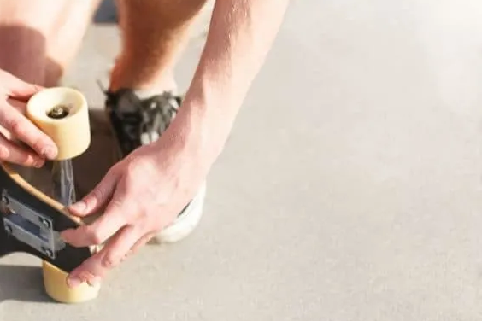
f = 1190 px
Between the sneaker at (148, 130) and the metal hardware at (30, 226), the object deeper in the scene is the sneaker.
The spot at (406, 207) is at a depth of 1.49 m.
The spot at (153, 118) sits 1.50 m from the camera.
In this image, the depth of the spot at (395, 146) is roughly 1.57 m.
